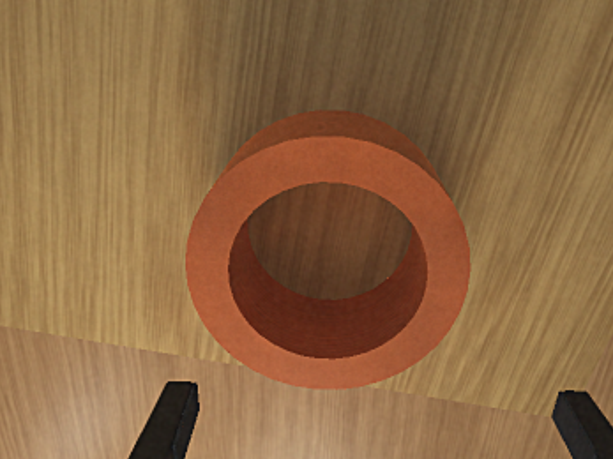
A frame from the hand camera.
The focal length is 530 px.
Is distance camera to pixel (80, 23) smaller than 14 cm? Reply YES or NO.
NO
